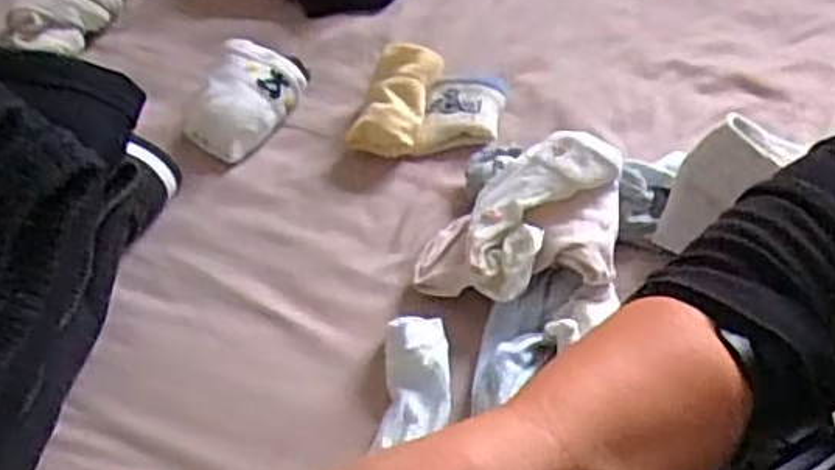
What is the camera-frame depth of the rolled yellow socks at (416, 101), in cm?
59.7
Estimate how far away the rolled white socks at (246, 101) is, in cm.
60.5
